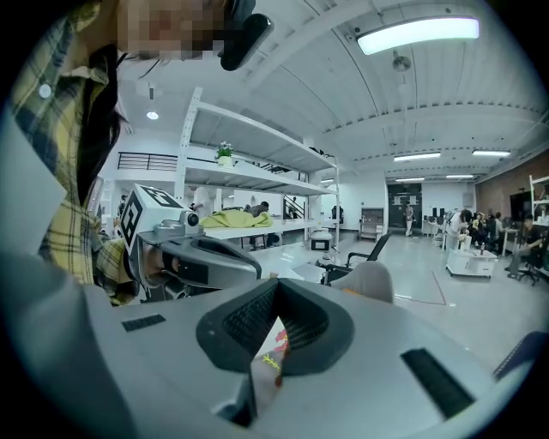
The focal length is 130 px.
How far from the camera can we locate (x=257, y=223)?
1.059 metres

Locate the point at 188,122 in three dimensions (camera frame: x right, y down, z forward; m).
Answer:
(-0.576, -0.606, 0.625)

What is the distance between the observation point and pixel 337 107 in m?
1.776

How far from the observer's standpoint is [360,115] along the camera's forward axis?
6.075ft

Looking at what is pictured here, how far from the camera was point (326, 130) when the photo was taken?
255.1 cm

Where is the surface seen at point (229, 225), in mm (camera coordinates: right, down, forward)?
(-392, 79, 1014)

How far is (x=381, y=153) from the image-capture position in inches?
125.80

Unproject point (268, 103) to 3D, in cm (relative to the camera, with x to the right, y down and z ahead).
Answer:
(-15.0, -192.1, 178.9)

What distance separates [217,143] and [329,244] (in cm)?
187.0

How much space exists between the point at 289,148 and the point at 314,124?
163.3 cm

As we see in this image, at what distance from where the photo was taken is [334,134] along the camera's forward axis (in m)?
2.516

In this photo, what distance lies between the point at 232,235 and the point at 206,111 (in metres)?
0.926

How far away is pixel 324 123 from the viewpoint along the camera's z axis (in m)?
2.307

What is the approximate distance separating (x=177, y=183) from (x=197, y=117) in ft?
1.968

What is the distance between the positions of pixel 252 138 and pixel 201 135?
515mm

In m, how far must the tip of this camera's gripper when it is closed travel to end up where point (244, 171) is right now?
0.940

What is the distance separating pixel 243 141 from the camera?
1.238m

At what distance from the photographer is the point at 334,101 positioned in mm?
1648

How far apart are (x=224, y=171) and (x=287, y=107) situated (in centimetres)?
201.9
